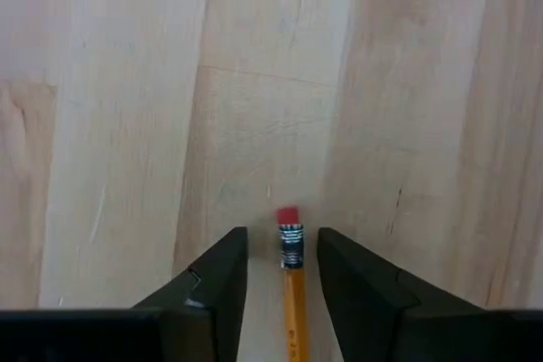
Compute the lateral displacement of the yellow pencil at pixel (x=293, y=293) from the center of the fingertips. 0.3 cm to the right, approximately.
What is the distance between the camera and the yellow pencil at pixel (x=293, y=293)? Close to 10.8 cm.
